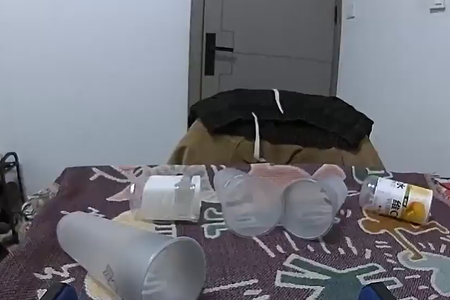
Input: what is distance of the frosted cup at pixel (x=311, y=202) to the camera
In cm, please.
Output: 44.8 cm.
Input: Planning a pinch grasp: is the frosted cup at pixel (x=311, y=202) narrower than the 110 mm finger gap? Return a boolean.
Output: True
